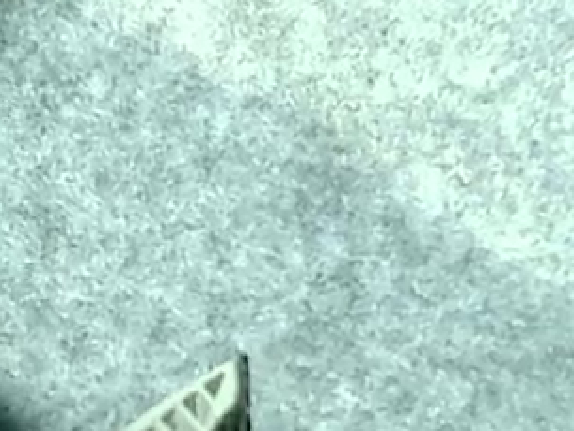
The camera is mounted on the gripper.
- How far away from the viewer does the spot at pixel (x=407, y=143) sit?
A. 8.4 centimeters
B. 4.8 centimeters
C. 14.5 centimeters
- C
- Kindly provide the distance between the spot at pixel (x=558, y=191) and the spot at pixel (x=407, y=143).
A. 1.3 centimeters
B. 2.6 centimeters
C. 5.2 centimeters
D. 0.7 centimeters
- B
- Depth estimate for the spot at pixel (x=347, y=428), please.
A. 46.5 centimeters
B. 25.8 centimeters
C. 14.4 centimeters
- C
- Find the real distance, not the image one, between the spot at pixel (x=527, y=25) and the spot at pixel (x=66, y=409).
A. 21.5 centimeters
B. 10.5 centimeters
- B
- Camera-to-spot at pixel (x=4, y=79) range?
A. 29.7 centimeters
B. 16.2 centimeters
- B
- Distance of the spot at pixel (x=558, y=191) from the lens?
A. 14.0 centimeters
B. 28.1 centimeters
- A
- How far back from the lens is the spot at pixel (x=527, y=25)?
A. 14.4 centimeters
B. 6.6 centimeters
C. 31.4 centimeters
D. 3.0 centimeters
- A
